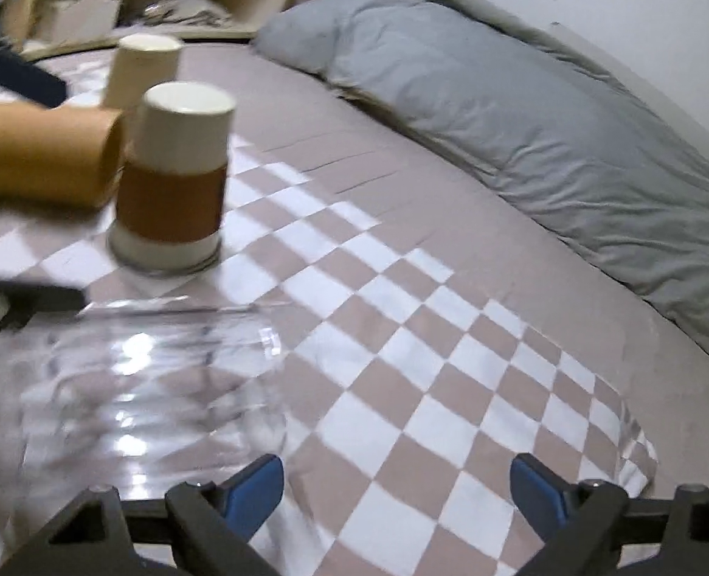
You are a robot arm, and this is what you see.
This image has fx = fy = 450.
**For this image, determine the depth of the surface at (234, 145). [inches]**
17.0

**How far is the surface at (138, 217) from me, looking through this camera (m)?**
0.248

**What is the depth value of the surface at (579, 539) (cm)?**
6.0

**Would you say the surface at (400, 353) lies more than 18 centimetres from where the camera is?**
Yep

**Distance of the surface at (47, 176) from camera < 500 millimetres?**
Yep

